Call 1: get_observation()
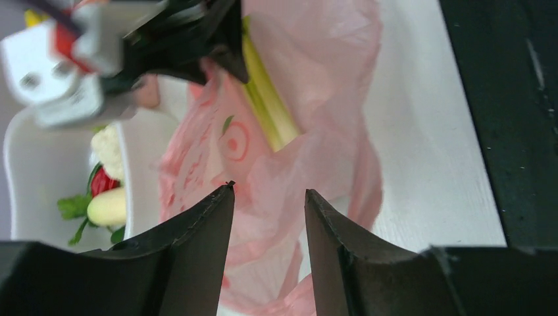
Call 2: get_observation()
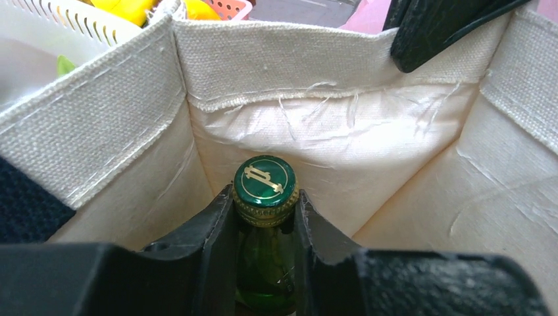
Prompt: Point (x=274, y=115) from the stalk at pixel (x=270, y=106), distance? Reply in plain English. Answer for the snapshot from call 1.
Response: Between point (x=274, y=115) and the stalk at pixel (x=270, y=106), the distance is 0.6 inches.

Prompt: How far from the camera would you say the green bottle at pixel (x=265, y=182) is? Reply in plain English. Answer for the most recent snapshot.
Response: The estimated depth of the green bottle at pixel (x=265, y=182) from the camera is 4.4 inches.

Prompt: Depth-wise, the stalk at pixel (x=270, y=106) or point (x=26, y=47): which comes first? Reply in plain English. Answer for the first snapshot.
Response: When the stalk at pixel (x=270, y=106) and point (x=26, y=47) are compared by distance to the camera, the closer is point (x=26, y=47).

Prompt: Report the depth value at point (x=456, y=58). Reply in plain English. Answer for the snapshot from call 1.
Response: The z-distance from the camera to point (x=456, y=58) is 12.4 inches.

